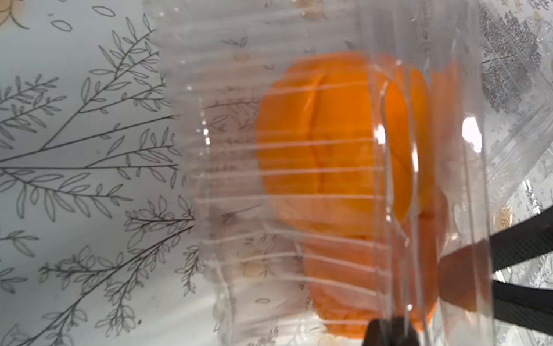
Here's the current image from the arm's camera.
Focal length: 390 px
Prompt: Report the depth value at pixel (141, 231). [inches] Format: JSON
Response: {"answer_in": 6.8}

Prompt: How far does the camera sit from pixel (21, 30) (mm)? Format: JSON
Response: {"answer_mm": 163}

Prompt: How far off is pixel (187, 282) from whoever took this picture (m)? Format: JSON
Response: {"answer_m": 0.178}

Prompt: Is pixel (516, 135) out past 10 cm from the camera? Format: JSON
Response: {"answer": true}

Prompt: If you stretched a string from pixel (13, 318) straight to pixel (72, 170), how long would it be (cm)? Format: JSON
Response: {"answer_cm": 4.4}

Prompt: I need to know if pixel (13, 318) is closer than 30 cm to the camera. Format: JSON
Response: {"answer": true}

